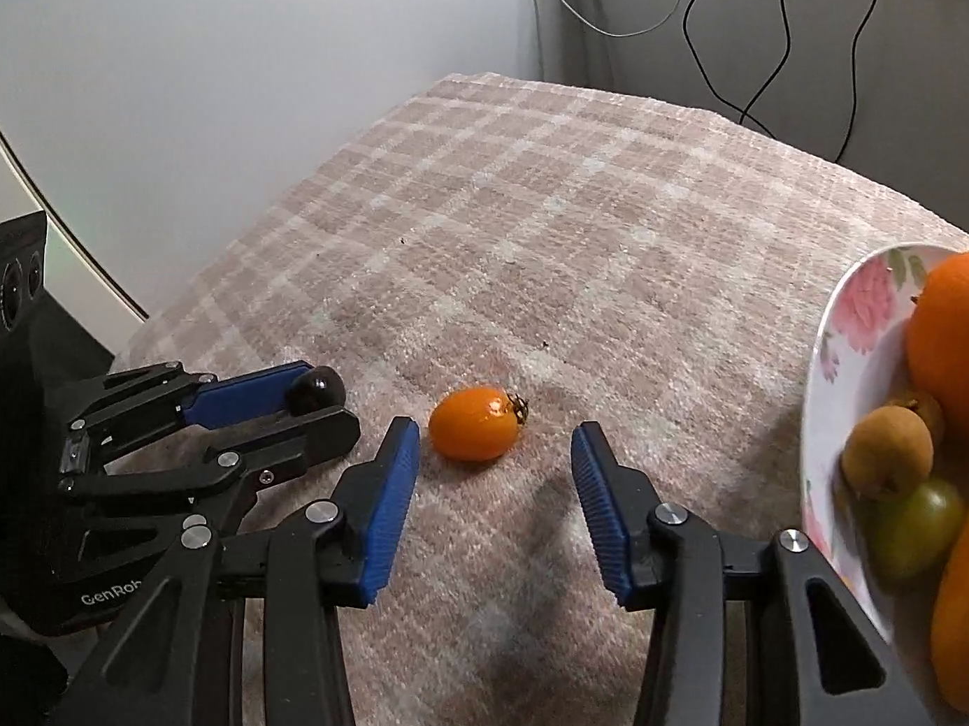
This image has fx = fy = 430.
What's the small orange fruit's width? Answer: 2.8 cm
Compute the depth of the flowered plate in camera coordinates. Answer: 9.4 cm
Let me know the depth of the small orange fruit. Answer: 12.8 cm
